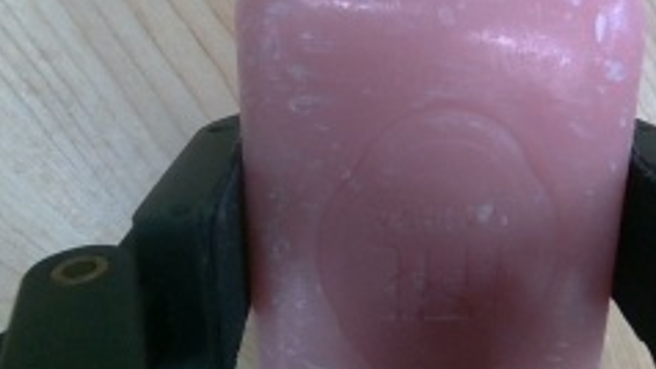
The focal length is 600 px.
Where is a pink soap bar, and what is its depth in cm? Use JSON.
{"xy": [442, 67], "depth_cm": 6.5}
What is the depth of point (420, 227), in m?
0.071
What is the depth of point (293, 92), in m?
0.068
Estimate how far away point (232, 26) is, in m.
0.149
